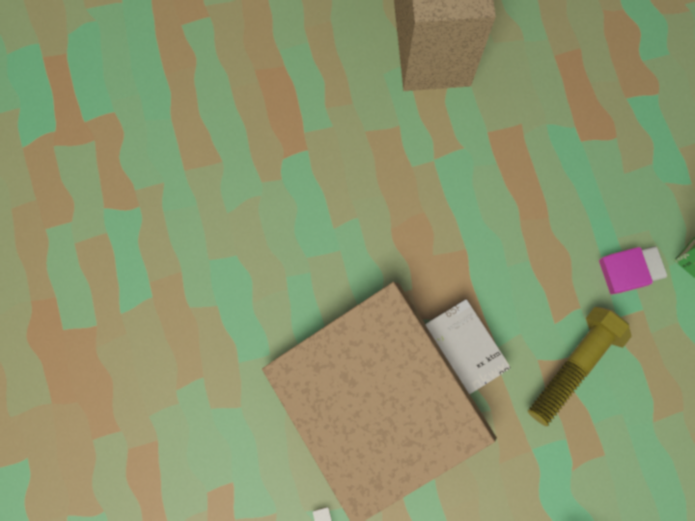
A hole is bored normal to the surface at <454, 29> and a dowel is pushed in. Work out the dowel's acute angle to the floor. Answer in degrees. 0 degrees.
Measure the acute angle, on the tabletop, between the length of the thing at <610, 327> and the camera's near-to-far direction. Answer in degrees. 38 degrees.
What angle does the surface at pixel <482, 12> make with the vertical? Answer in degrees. 90 degrees.
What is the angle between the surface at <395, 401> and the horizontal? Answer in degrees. 17 degrees.
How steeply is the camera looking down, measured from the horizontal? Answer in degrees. 77 degrees.
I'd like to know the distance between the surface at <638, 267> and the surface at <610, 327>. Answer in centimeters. 5cm.
